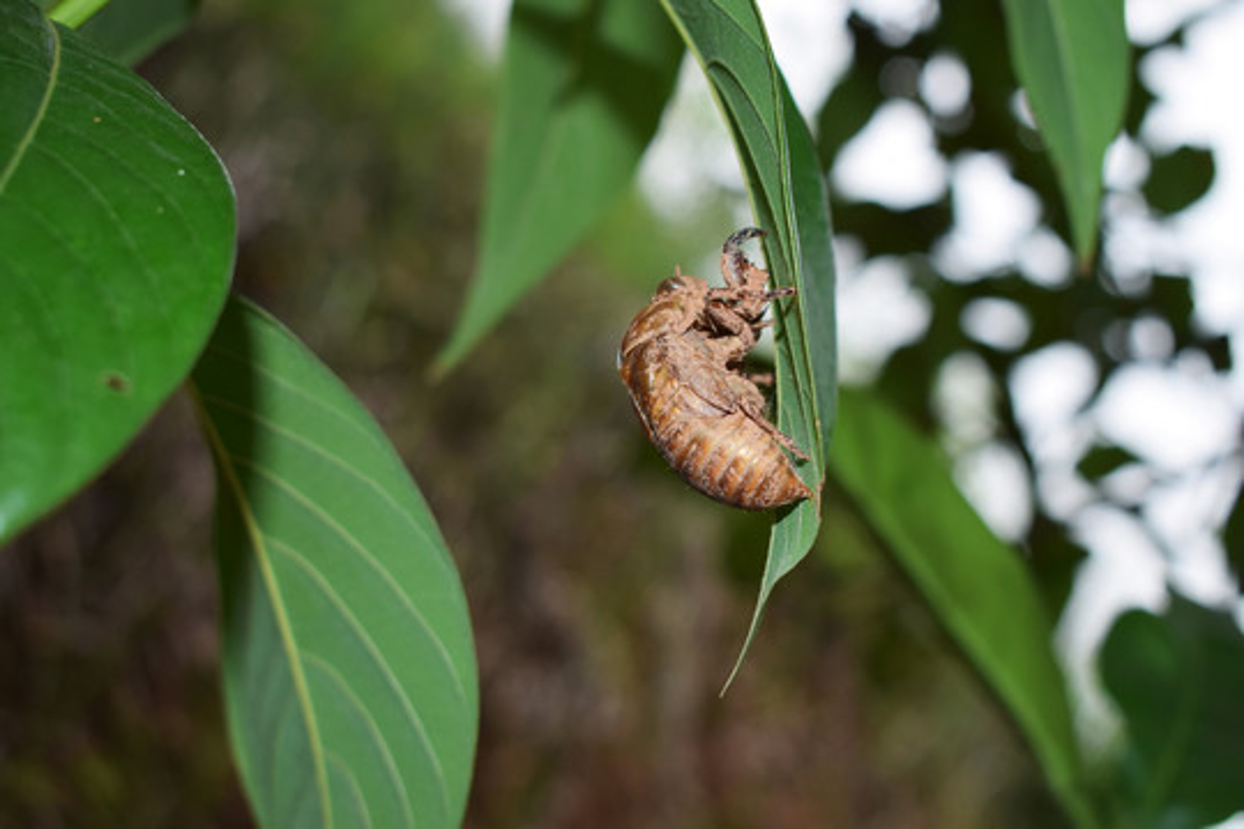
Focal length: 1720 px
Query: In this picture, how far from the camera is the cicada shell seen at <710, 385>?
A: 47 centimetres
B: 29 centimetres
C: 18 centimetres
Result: C
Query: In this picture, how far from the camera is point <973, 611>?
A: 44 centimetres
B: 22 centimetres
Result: B
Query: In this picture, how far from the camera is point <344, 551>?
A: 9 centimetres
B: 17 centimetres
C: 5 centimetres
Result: B
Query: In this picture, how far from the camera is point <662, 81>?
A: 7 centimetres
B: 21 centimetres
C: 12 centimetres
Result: B
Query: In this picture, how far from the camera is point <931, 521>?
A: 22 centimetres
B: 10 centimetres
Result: A
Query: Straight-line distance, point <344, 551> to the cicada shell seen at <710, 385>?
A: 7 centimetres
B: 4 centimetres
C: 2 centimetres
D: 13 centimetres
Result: B
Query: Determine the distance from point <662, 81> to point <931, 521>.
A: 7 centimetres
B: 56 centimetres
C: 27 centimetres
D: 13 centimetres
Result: A
